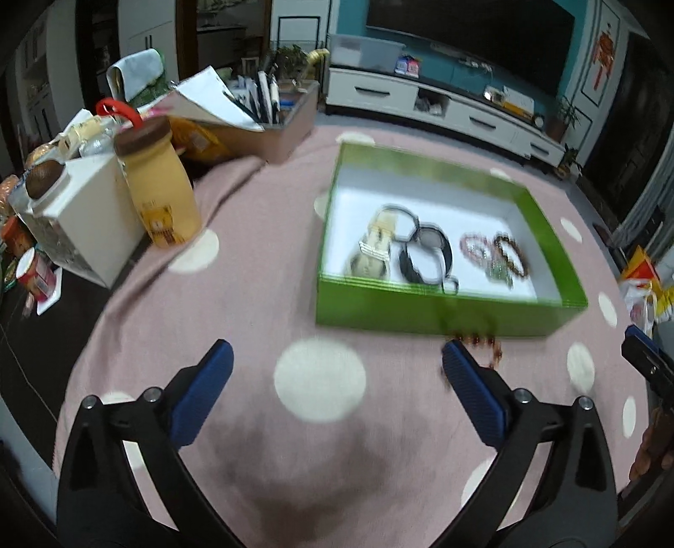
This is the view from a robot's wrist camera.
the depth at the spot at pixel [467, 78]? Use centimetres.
142.6 centimetres
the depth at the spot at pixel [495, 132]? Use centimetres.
147.5 centimetres
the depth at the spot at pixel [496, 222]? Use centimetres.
33.7 centimetres
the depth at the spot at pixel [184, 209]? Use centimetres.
23.7 centimetres
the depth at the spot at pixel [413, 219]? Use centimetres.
31.2 centimetres
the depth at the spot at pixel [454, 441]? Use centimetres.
16.1 centimetres
